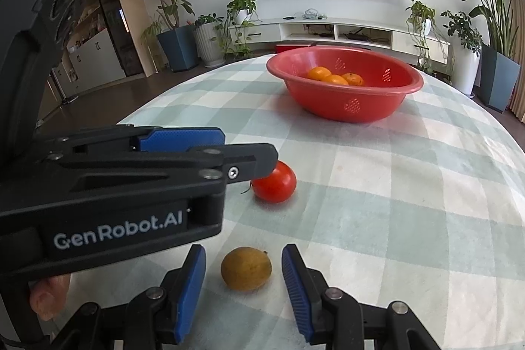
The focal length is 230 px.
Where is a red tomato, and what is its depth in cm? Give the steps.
Location: (278, 186)
Edges: (259, 197), (293, 172)
Size in pixels = sqrt((293 - 259)^2 + (197 - 172)^2) = 42 px
True size ≈ 3.0 cm
Distance = focal length * true size / size in pixels = 230 * 3.0 / 42 = 16.4 cm
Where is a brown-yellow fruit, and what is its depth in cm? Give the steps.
Location: (246, 266)
Edges: (220, 268), (271, 268)
Size in pixels = 271 - 220 = 51 px
True size ≈ 2.8 cm
Distance = focal length * true size / size in pixels = 230 * 2.8 / 51 = 12.6 cm
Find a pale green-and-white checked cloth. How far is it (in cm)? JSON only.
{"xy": [417, 206], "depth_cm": 13.9}
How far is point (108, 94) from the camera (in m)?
2.69
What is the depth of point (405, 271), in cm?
11.1
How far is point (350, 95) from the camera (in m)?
0.18
